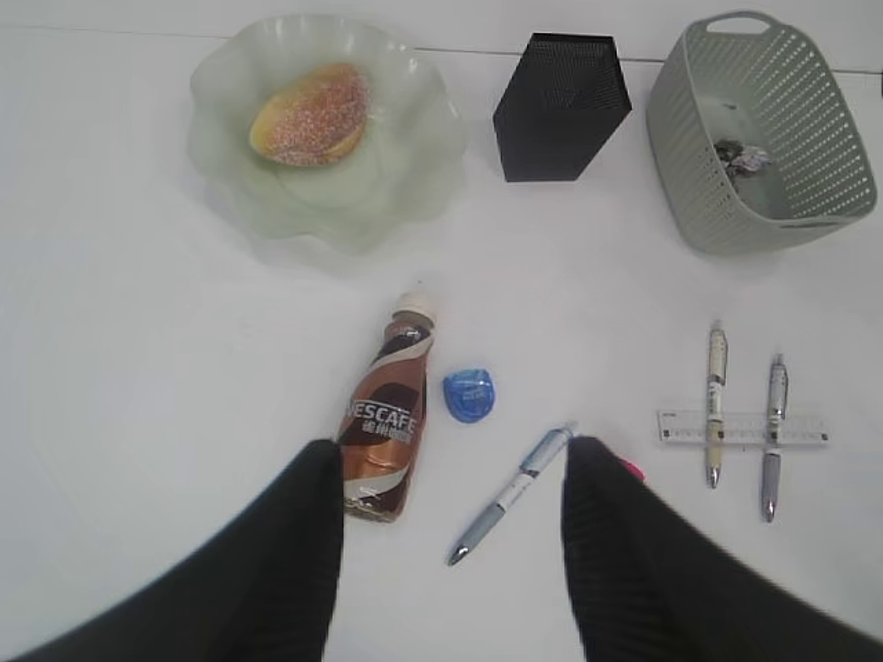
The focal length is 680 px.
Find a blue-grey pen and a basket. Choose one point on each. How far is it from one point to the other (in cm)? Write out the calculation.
Blue-grey pen: at (556, 437), depth ~ 53.2 cm
Basket: at (759, 88), depth ~ 68.7 cm
Gap across the image ~ 39.5 cm
Depth gap = 68.7 - 53.2 = 15.5 cm
Distance = sqrt(gap across the image**2 + depth gap**2) = sqrt(39.5**2 + 15.5**2) = 42.4 cm
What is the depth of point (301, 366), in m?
0.515
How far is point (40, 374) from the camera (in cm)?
47.5
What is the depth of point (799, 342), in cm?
62.2
